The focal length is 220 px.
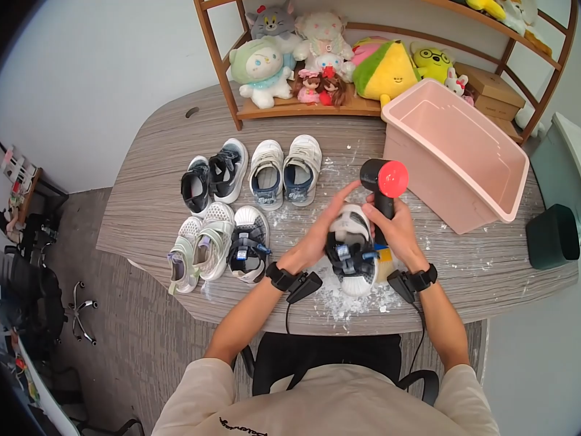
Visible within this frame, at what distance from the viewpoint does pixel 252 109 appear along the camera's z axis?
1.932ft

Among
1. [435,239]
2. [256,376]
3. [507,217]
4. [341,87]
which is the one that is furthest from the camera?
[256,376]

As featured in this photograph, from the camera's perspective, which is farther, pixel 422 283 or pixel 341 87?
pixel 341 87

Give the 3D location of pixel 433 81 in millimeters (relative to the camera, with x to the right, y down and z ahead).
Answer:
(316, -315, 360)

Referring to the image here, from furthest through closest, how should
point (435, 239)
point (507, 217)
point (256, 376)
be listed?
point (256, 376), point (435, 239), point (507, 217)

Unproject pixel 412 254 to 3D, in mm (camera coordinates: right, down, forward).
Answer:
(204, 63, 333)

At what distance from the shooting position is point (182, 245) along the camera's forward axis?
1.459ft

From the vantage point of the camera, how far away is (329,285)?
0.43 metres

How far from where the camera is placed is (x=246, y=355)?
59.0cm

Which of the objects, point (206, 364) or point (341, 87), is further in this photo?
point (341, 87)

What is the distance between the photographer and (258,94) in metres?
0.55

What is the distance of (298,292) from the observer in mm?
381

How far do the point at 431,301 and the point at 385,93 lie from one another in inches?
19.67

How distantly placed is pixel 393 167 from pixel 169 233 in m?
0.54

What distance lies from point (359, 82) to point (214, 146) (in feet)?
1.48

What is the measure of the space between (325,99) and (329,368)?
694 millimetres

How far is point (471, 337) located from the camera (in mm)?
857

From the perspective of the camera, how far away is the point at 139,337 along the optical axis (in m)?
1.15

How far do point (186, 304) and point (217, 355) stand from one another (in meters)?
0.18

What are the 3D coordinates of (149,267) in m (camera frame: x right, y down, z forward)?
(-0.392, 0.132, 0.515)

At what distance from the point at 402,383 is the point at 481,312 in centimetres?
32.9

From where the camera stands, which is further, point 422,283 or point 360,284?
point 360,284

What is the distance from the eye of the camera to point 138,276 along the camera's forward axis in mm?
1320
